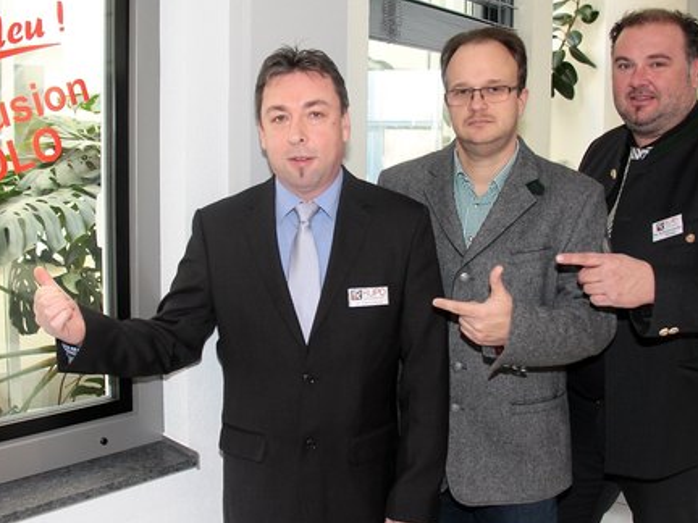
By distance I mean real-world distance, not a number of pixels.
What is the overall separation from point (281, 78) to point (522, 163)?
558 mm

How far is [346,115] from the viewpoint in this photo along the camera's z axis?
5.10 feet

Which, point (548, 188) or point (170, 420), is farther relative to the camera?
point (170, 420)

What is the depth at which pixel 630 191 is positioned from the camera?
6.20 feet

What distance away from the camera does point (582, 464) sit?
6.31ft

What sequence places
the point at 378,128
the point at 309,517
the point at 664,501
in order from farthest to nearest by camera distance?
the point at 378,128 > the point at 664,501 > the point at 309,517

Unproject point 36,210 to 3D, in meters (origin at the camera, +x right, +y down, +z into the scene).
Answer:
(-0.73, -0.12, 1.67)

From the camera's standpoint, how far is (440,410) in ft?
4.98

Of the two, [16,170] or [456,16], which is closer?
[16,170]

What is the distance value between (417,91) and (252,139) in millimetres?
1287

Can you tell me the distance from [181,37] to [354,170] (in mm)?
680

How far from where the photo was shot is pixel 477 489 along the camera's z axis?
1.59 m

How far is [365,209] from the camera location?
5.04ft

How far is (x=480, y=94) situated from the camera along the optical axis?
5.09 feet

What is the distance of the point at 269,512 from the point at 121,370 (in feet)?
1.36

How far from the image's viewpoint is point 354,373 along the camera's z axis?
1.48 meters

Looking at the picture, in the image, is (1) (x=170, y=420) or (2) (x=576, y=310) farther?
(1) (x=170, y=420)

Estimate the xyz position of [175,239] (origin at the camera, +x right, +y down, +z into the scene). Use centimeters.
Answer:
(-43, -5, 181)

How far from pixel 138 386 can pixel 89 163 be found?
1.88ft

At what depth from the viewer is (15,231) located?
1.63m

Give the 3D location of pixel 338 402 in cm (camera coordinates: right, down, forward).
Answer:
(-2, 28, 148)

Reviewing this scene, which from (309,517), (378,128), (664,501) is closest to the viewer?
(309,517)

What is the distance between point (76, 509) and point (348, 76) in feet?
4.39
